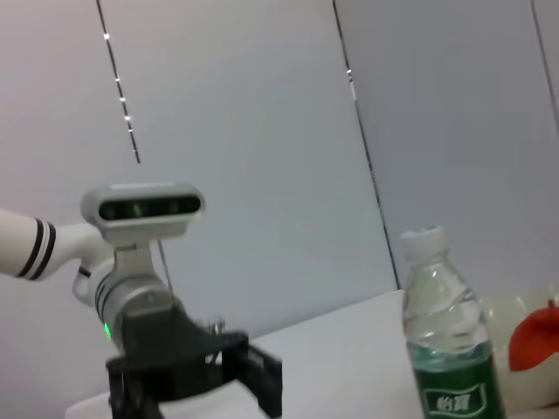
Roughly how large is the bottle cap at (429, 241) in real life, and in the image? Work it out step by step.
Actual span: about 3.0 cm
Endpoints: (403, 247), (445, 239)
Span in the image = sqrt((445 - 403)^2 + (247 - 239)^2) = 43 px
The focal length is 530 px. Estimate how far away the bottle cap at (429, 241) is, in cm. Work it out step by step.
Distance = focal length * actual span / span in the image = 530 * 3.0 / 43 = 37.0 cm
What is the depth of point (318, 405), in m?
0.575
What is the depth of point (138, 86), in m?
0.858
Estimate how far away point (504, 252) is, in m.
0.742
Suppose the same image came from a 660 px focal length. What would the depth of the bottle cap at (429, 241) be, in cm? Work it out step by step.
Distance = focal length * actual span / span in the image = 660 * 3.0 / 43 = 46.0 cm
